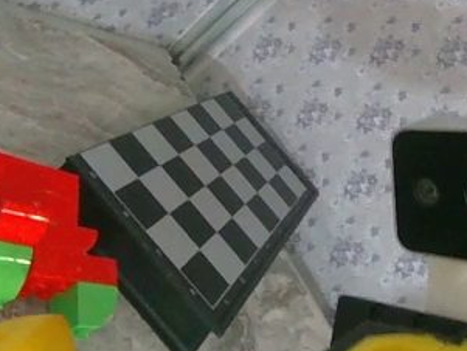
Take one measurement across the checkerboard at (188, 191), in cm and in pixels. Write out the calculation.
Physical size ≈ 18.3 cm
Edges: (147, 126), (250, 291)
Apparent size = sqrt((250 - 147)^2 + (291 - 126)^2) = 195 px
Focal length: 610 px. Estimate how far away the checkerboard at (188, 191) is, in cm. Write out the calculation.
Depth = focal length * physical size / apparent size = 610 * 18.3 / 195 = 57.2 cm
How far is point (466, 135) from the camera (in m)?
0.18
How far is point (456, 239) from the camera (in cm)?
18.3
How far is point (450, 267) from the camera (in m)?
0.19
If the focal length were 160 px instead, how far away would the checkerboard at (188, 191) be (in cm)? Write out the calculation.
Depth = focal length * physical size / apparent size = 160 * 18.3 / 195 = 15.0 cm
